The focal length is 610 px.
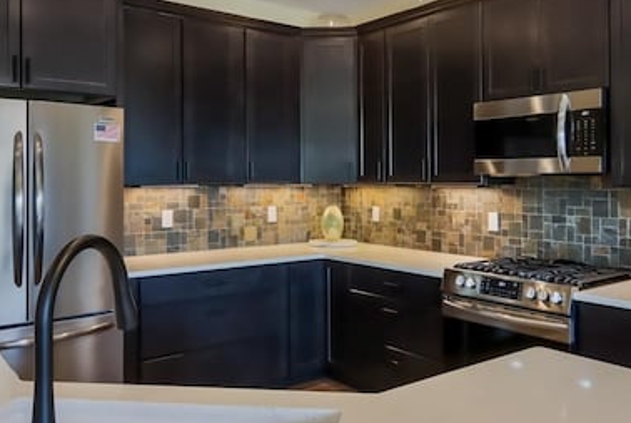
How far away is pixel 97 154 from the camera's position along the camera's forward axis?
9.95 feet

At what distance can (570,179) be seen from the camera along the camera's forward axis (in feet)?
10.7

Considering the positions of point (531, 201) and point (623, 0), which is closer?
point (623, 0)

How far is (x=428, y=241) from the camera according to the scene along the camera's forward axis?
4.16 m

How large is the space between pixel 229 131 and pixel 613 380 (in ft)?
9.75

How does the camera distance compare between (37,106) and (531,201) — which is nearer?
(37,106)

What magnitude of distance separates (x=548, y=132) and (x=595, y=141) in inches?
10.0

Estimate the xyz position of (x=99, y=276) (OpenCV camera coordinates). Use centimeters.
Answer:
(-104, 31, 308)

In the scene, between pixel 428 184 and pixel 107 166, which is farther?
pixel 428 184

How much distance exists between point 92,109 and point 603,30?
2.44 m

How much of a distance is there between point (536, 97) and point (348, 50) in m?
1.59

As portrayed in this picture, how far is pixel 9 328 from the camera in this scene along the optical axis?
283 cm

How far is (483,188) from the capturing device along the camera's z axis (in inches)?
146

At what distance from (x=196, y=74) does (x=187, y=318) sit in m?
1.47

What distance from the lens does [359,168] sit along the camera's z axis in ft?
13.8

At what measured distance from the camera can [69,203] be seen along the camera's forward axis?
2.95m

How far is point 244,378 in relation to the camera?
3.78 m

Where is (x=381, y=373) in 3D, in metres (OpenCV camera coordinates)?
(0.40, 0.96, 3.67)

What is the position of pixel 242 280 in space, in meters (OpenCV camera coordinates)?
(-0.43, 0.41, 3.73)

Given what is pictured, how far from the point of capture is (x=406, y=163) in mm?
3852

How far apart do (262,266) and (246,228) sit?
66 cm
